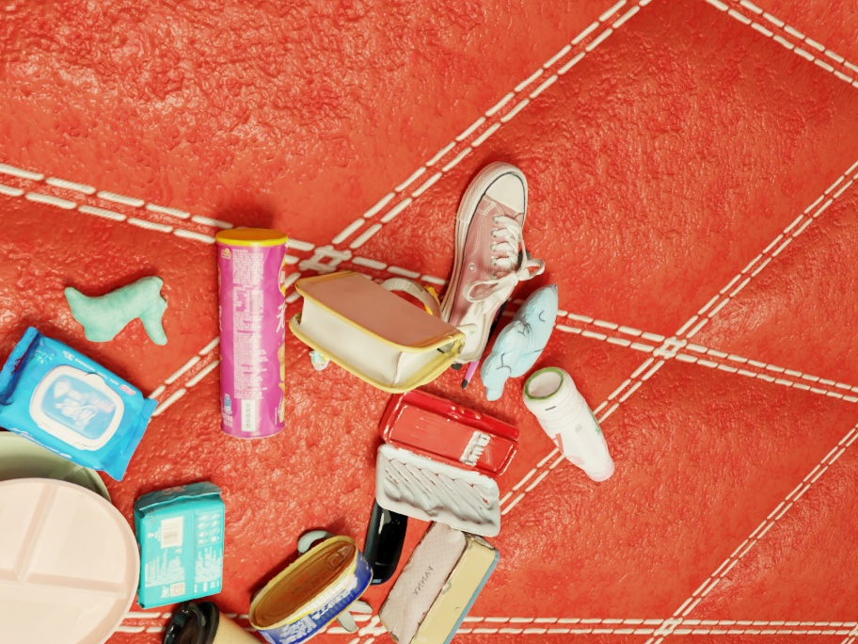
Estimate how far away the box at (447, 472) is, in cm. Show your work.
Edges: (380, 419), (514, 455)
Real size across the view: about 17.1 cm
Size in the image = sqrt((514 - 380)^2 + (455 - 419)^2) = 139 px
Focal length: about 860 px
Depth = focal length * real size / size in the image = 860 * 17.1 / 139 = 105.8 cm
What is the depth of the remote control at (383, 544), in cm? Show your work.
Edges: (390, 511), (375, 585)
Real size across the view: about 9.5 cm
Size in the image = sqrt((390 - 375)^2 + (585 - 511)^2) = 76 px
Depth = focal length * real size / size in the image = 860 * 9.5 / 76 = 107.5 cm
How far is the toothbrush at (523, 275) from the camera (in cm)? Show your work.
Edges: (542, 261), (461, 386)
Real size across the view: about 18.5 cm
Size in the image = sqrt((542 - 461)^2 + (386 - 261)^2) = 149 px
Depth = focal length * real size / size in the image = 860 * 18.5 / 149 = 106.8 cm
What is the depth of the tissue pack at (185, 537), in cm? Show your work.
Edges: (179, 486), (179, 602)
Real size across the view: about 12.6 cm
Size in the image = 602 - 486 = 116 px
Depth = focal length * real size / size in the image = 860 * 12.6 / 116 = 93.4 cm
